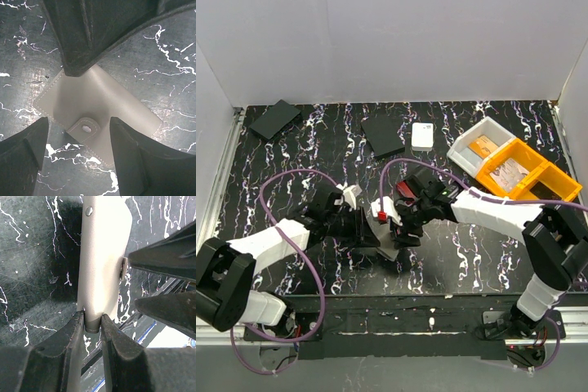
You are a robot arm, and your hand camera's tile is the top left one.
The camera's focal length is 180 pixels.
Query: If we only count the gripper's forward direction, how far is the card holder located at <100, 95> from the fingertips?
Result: Roughly 20 millimetres.
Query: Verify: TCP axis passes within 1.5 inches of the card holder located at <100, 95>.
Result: Yes.
